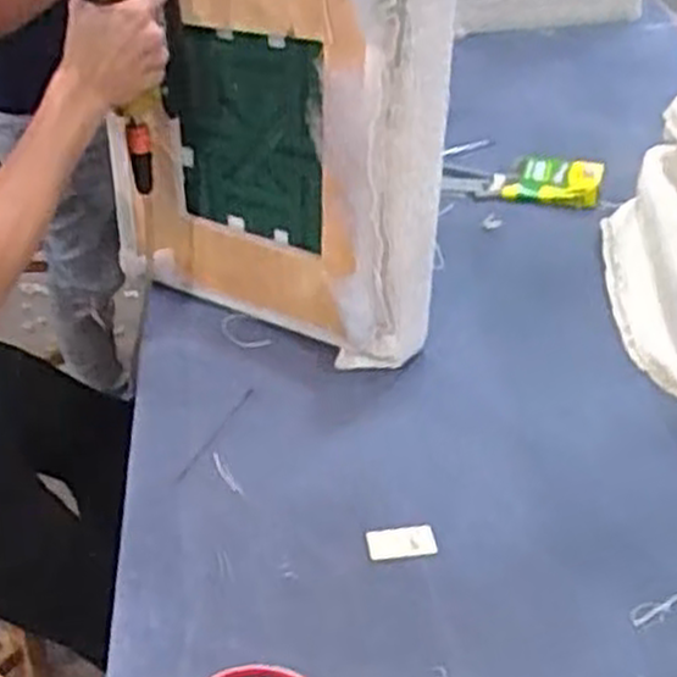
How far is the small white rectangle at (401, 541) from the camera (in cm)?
92.5
